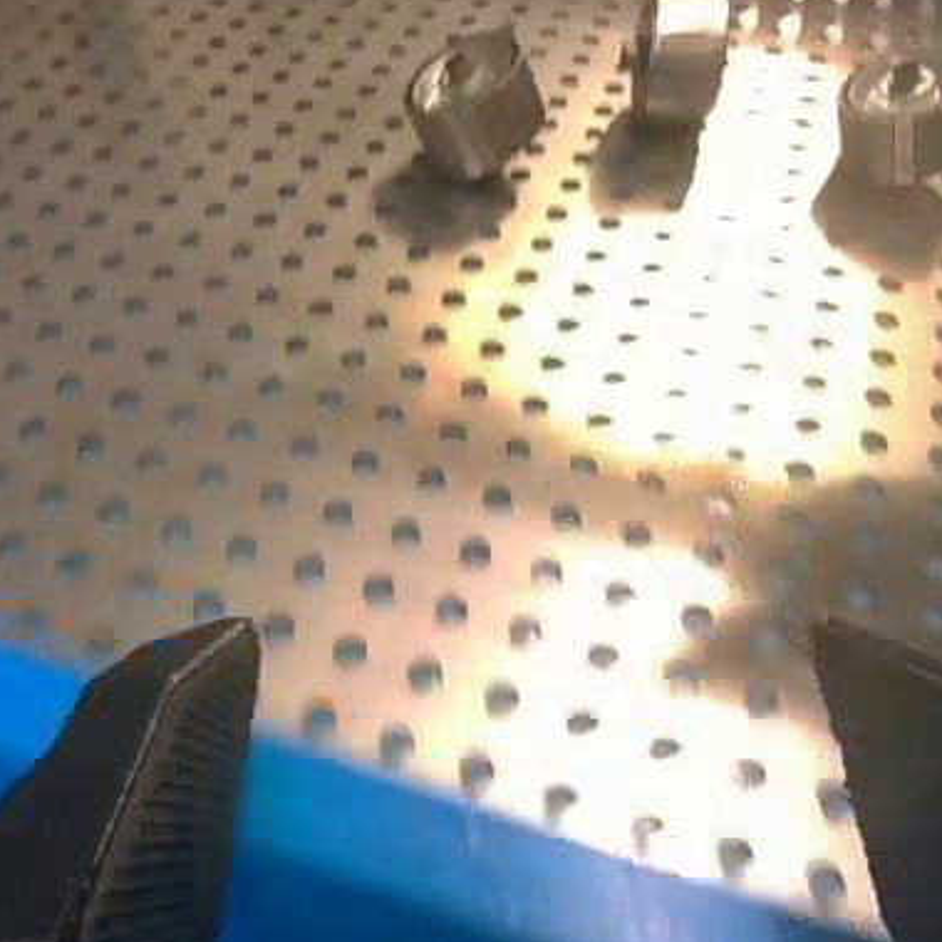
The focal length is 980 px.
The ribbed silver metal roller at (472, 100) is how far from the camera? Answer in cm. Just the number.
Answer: 26.1
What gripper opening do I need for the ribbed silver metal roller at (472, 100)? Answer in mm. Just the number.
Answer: 35
